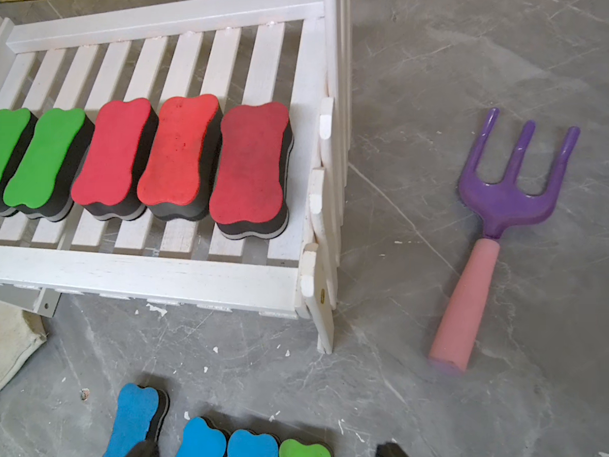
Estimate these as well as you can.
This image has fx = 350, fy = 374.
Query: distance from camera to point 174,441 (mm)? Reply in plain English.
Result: Approximately 267 mm.
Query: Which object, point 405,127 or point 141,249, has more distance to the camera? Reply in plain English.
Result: Point 405,127.
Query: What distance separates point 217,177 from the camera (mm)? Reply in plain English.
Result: About 185 mm.
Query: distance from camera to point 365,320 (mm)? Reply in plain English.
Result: Somewhere near 296 mm.
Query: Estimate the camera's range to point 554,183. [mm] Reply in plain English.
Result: Close to 322 mm.
